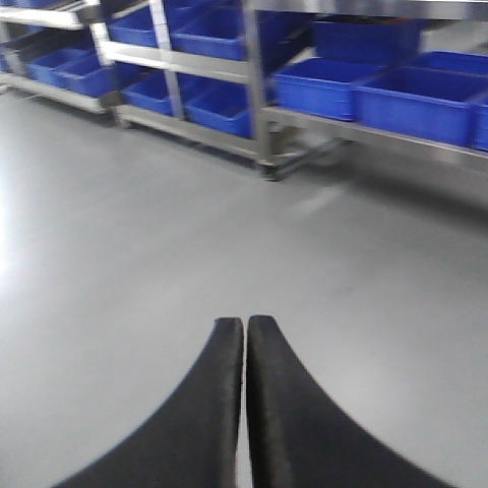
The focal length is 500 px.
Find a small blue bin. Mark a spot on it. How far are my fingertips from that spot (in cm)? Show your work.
Where the fingertips would meet: pixel (244, 354), depth ≈ 12.0 cm
Small blue bin: pixel (417, 102), depth ≈ 178.9 cm
Ahead = object depth - fingertip depth = 178.9 - 12.0 = 166.9 cm
Right of the fingertips ≈ 61.1 cm
Down from the fingertips ≈ -47.9 cm
Straight-line distance = √(ahead² + right² + down²) = √(166.9² + 61.1² + (-47.9)²) = 184.1 cm
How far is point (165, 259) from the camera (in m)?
2.006
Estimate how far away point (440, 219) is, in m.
2.081
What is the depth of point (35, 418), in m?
1.391
